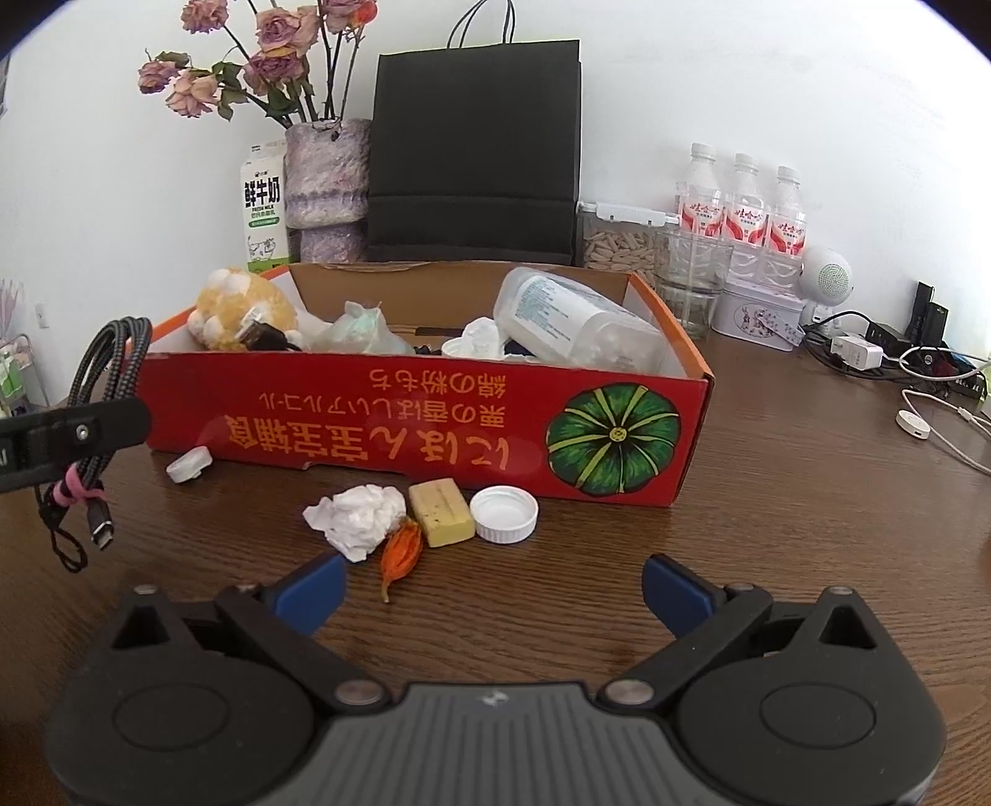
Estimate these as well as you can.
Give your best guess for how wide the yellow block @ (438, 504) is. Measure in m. 0.022m.
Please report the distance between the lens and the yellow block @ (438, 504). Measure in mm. 198mm.
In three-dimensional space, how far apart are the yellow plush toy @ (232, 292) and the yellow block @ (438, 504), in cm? 17.4cm.
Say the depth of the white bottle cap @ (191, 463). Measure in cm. 21.3cm.
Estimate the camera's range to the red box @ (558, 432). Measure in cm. 19.8cm.
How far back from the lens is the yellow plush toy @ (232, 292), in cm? 22.4cm.
